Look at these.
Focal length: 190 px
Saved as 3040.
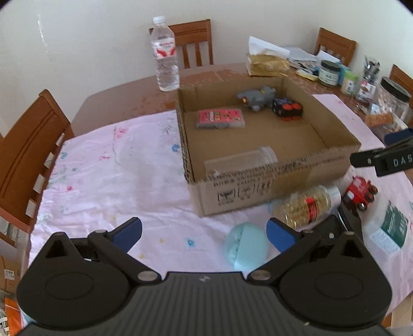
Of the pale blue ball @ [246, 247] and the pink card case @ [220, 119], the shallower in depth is the pale blue ball.
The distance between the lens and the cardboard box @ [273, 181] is 21.4 centimeters.
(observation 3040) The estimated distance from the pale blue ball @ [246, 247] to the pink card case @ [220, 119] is 23.2 centimeters.
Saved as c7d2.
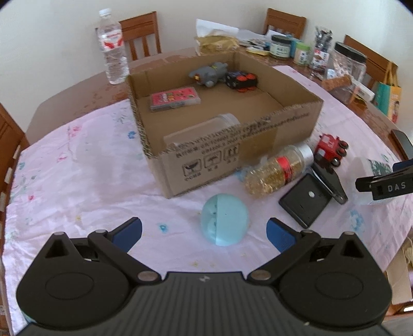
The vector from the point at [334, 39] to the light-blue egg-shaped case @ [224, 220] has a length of 131.6 centimeters.
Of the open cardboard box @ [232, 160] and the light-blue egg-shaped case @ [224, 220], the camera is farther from the open cardboard box.
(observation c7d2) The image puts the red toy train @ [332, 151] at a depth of 23.1 centimeters.
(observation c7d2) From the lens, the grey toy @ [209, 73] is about 32.7 centimeters away.
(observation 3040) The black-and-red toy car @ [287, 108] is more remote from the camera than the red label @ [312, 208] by 13.2 centimeters.
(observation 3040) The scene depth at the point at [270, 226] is 12.4 centimeters.
